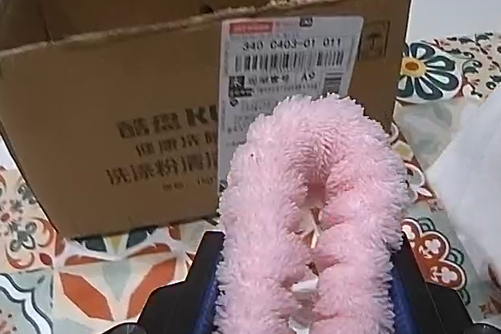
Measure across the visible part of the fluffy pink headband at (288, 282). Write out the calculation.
True size ≈ 3.6 cm
Opposite edges: (218, 278), (389, 289)
Size in pixels = sqrt((389 - 218)^2 + (289 - 278)^2) = 171 px
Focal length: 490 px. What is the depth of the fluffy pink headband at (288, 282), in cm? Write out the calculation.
Depth = focal length * true size / size in pixels = 490 * 3.6 / 171 = 10.3 cm
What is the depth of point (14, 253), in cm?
29.3
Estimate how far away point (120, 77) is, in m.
0.23
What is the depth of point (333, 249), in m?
0.10
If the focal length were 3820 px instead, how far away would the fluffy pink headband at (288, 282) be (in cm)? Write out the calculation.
Depth = focal length * true size / size in pixels = 3820 * 3.6 / 171 = 80.4 cm
